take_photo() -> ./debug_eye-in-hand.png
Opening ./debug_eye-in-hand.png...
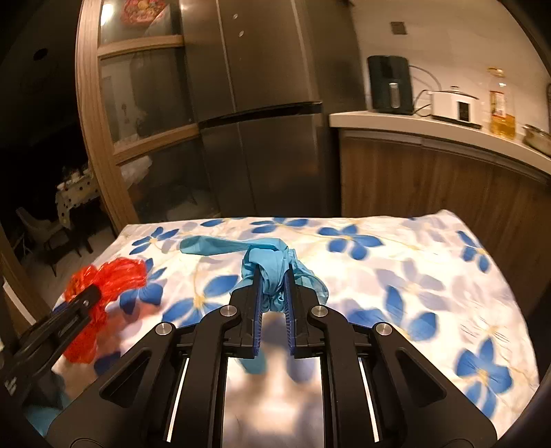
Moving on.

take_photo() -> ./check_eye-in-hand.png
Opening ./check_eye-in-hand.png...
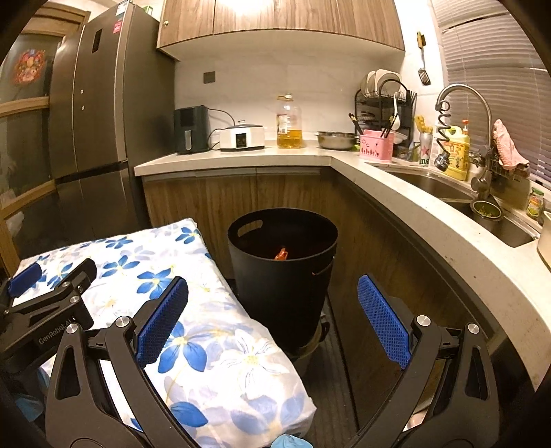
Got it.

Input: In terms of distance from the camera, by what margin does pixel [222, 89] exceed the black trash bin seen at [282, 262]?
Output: 36.4 inches
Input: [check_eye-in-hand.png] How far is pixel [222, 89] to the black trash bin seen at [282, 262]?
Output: 55.0 inches
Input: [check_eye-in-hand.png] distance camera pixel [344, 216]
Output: 31.9 inches
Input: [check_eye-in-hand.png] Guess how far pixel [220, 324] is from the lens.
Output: 11.3 inches
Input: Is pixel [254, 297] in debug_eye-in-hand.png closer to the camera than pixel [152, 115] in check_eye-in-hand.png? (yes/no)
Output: yes
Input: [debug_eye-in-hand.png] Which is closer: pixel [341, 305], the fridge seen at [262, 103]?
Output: pixel [341, 305]
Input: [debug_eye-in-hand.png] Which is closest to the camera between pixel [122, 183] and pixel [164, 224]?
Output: pixel [164, 224]
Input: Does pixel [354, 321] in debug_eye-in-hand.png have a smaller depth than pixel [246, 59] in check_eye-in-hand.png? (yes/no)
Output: yes
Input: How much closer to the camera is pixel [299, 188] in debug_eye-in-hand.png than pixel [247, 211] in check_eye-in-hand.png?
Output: 8.3 inches
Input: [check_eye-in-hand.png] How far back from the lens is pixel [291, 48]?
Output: 43.1 inches
